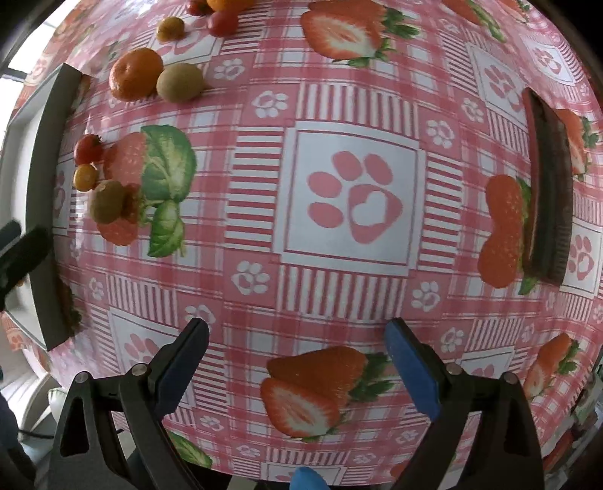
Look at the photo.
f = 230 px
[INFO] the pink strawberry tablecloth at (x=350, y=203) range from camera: 11 cm
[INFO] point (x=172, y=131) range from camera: 11 cm
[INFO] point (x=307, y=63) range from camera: 9 cm
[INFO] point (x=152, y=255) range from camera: 12 cm
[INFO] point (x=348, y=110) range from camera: 10 cm
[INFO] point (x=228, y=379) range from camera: 13 cm
